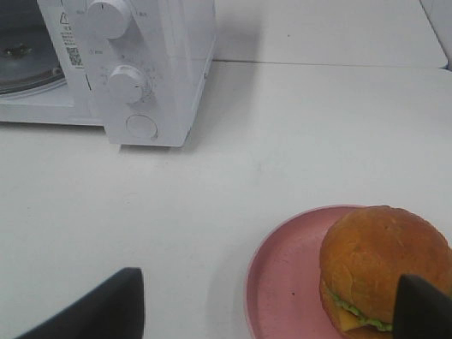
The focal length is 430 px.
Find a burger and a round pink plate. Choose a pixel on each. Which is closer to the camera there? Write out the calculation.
Burger: at (387, 268), depth ≈ 30.6 cm
Round pink plate: at (282, 318), depth ≈ 37.9 cm
Comparison: 30.6 < 37.9
Closer to the camera: burger
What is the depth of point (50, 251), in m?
0.435
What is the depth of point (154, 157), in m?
0.534
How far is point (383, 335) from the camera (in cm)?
34.6
